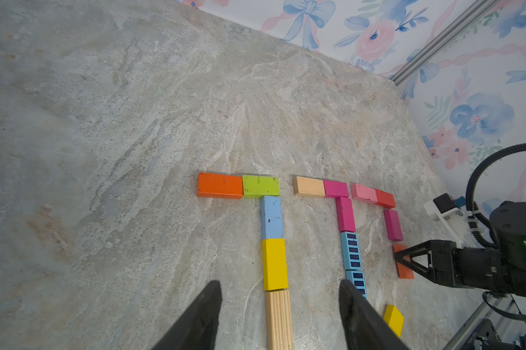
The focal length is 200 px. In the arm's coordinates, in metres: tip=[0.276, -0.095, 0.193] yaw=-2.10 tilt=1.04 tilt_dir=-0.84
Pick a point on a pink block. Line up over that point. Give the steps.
Pink block: at (363, 192)
Where the gripper would land: (209, 289)
Error right in the picture ≈ 0.285 m
Error up in the picture ≈ 0.167 m
Picture right, in the arm's axes = (cos(yaw), sin(yaw)) = (cos(-2.10), sin(-2.10)) = (-0.505, -0.863)
Picture up, in the arm's axes = (-sin(yaw), cos(yaw)) = (0.863, -0.505)
Move = error right · picture right + error up · picture up = 0.285 · (-0.505, -0.863) + 0.167 · (0.863, -0.505) = (0.000, -0.330) m
Target = tip + move = (0.276, -0.095) + (0.000, -0.330) = (0.276, -0.425) m
Length of the move = √(0.000² + (-0.330)²) = 0.330 m
Lined up to begin with (within 0.02 m)? 0.330 ≥ 0.02, so no
